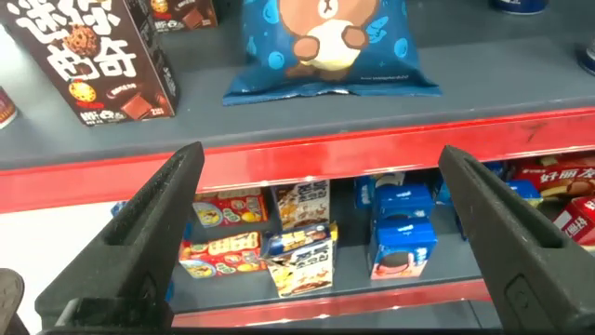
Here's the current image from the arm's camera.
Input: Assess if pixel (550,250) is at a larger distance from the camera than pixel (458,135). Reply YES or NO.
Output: NO
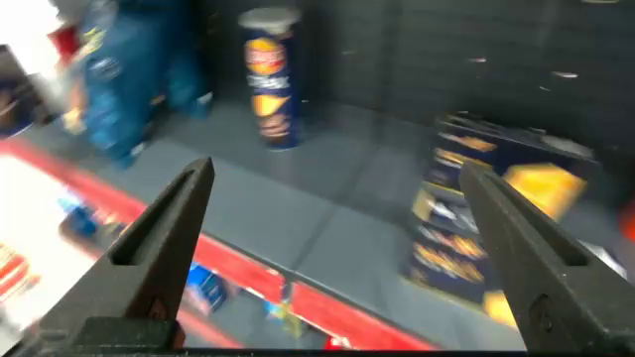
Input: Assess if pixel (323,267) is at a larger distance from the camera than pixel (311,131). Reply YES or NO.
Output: NO
